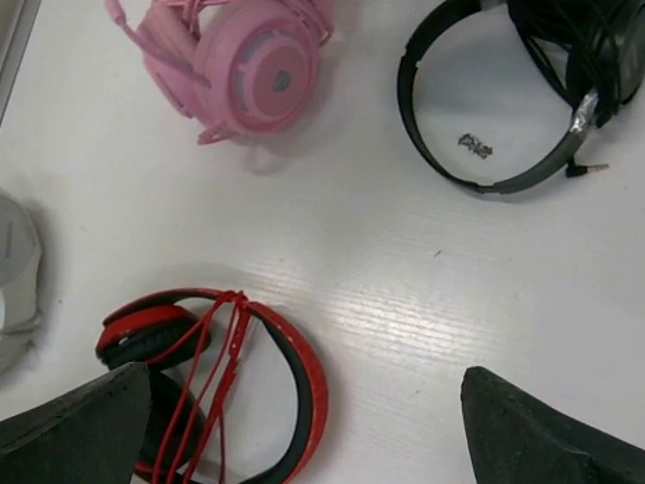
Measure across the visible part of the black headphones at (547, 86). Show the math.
Real size ≈ 16.8 cm
Edges: (397, 86), (638, 86)
Size in the image = 638 − 397 = 241 px
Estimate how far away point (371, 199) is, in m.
0.445
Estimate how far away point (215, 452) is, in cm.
46.3
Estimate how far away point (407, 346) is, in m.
0.416
